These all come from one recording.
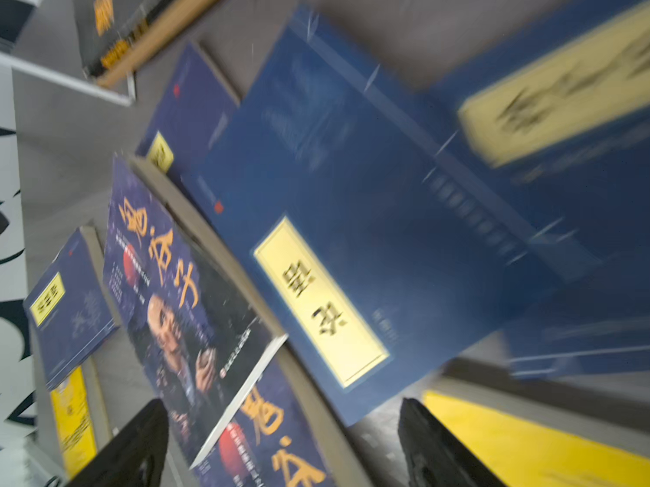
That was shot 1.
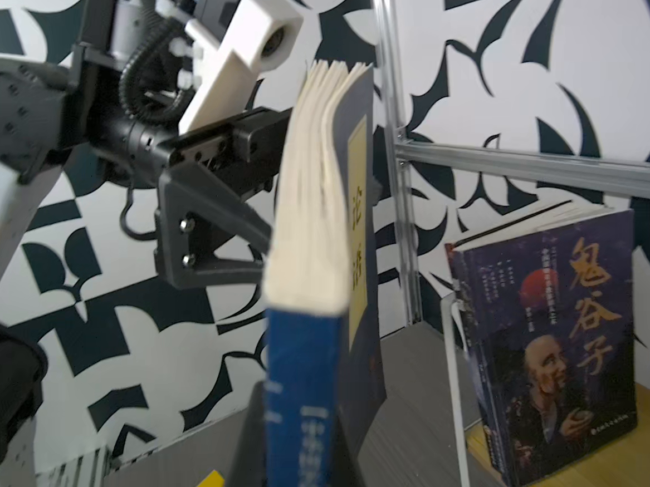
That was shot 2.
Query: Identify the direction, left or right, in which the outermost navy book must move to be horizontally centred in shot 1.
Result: right
